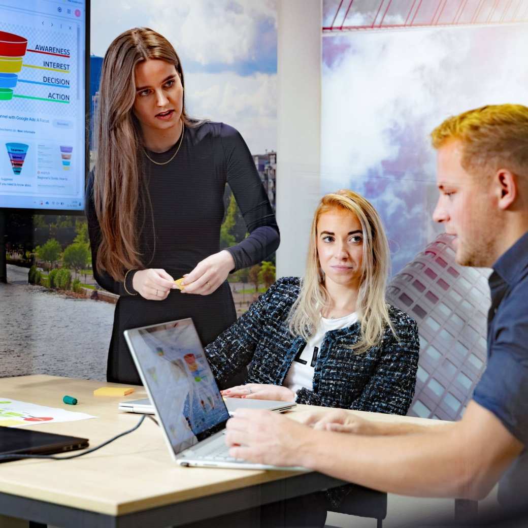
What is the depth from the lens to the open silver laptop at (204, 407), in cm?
143.8
